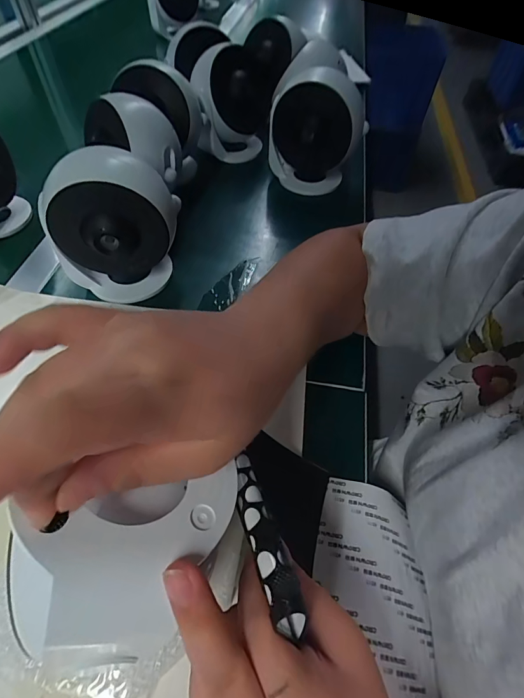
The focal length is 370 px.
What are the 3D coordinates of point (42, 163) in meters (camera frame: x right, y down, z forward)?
(-0.744, -0.630, 1.247)

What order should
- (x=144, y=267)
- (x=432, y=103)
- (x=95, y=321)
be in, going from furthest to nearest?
(x=432, y=103) > (x=144, y=267) > (x=95, y=321)

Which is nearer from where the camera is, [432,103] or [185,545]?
[185,545]

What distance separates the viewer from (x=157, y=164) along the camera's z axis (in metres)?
0.40

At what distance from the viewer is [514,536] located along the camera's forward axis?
0.20 m

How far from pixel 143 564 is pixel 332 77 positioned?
20.92 inches

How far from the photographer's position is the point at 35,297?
0.38 meters

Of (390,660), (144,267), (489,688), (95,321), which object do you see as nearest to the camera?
(95,321)

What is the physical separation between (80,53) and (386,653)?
60.68 inches

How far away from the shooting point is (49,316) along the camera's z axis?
0.14 meters

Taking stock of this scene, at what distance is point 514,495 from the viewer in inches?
8.24

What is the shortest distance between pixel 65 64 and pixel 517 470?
1552mm

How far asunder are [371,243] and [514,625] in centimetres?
24.7

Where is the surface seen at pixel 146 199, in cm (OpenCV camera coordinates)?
(-10.1, -13.0, 32.1)

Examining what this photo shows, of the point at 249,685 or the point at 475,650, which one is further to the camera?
the point at 475,650

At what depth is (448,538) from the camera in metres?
0.24

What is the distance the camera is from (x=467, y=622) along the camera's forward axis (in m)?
0.21

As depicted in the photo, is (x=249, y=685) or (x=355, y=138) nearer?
(x=249, y=685)

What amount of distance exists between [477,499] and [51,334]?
0.25m

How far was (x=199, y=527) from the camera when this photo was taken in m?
0.16

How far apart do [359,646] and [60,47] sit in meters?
1.57

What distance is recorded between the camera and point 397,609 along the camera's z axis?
247 mm

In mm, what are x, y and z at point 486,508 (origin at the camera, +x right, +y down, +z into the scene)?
(135, 96, 222)
